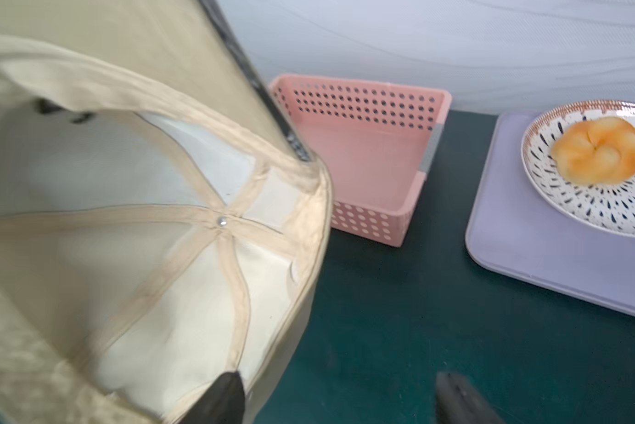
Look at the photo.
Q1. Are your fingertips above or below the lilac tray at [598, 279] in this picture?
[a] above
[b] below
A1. b

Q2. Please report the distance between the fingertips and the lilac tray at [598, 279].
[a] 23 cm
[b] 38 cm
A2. b

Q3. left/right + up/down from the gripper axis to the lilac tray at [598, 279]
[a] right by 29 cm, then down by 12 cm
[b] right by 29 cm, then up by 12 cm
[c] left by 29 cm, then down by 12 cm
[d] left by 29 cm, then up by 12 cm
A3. a

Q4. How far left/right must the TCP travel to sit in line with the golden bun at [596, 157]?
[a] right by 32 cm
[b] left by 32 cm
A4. a

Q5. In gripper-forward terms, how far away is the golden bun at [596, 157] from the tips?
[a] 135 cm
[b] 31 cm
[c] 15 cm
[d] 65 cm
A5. b

